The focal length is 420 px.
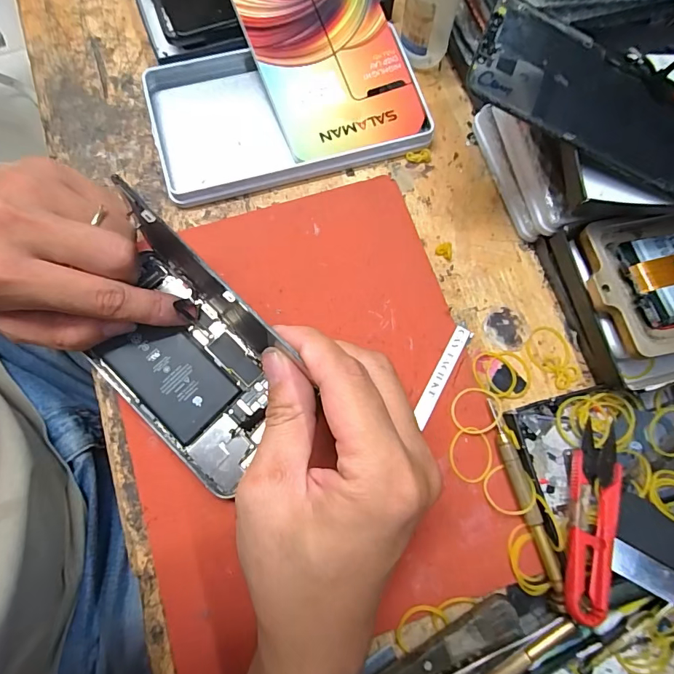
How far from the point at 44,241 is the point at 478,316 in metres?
0.239

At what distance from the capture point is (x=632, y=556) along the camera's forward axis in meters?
0.219

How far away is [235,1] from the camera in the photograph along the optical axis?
0.283 metres

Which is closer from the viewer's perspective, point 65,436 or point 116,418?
point 116,418

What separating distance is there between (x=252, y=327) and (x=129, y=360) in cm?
7.4

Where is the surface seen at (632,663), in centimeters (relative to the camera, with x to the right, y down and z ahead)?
(15.5, 17.1, 22.0)

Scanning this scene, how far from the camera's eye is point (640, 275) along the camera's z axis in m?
0.237

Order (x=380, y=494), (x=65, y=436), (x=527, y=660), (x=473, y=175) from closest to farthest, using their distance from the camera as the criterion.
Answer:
(x=380, y=494) → (x=527, y=660) → (x=473, y=175) → (x=65, y=436)

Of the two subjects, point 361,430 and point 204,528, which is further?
point 204,528

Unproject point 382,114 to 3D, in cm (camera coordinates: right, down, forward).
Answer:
(3.1, -15.1, 28.9)

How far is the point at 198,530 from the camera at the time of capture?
22.7cm

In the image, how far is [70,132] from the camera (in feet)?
0.933

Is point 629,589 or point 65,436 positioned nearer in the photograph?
point 629,589

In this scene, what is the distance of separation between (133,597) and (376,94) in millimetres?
445

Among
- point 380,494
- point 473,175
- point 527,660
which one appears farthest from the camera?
point 473,175

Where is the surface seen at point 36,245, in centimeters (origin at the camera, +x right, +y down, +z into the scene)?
(-14.0, -4.2, 19.5)

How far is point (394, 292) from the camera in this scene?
265 mm

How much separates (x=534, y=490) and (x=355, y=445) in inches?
5.28

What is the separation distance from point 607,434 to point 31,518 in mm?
367

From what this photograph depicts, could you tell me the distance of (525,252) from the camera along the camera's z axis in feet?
0.916

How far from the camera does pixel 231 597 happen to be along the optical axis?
8.64 inches

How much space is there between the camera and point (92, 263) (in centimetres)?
20.6
